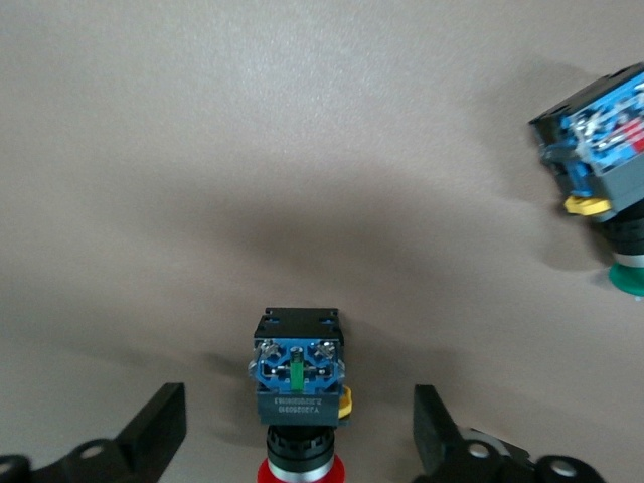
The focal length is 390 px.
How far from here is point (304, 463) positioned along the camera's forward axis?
16.6 centimetres

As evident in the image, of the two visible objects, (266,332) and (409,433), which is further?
(409,433)

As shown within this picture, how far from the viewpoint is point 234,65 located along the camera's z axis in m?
0.15

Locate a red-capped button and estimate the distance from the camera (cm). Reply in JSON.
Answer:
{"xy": [298, 377], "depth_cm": 15.5}

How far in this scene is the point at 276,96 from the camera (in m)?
0.15

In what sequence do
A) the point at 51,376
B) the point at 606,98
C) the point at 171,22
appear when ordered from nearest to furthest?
the point at 606,98, the point at 171,22, the point at 51,376

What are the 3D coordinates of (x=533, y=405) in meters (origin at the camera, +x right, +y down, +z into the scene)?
(0.102, 0.078, 0.188)

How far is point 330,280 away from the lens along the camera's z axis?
0.17 meters

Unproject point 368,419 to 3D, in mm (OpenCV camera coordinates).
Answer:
(22, 85, 191)

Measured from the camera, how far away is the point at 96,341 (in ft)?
0.59

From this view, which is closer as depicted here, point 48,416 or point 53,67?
point 53,67

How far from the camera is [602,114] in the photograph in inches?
4.88

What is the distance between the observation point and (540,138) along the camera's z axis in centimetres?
15.2

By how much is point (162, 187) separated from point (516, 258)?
0.15m

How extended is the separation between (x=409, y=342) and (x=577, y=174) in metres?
0.10

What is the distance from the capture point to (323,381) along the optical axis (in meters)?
0.16

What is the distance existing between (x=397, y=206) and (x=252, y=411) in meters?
0.12

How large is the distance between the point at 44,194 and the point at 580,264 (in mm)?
232
